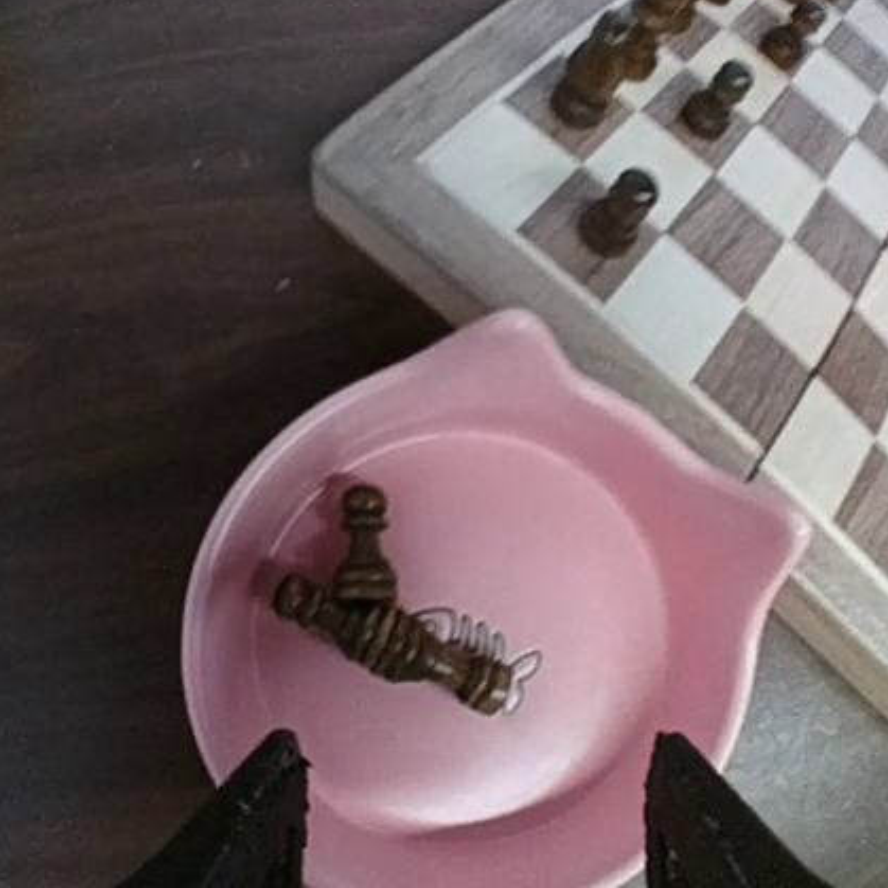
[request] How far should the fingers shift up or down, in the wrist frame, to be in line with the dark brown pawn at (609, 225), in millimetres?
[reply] up 55
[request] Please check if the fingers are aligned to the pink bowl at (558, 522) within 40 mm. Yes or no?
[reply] yes
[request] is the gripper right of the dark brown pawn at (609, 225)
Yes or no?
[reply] no
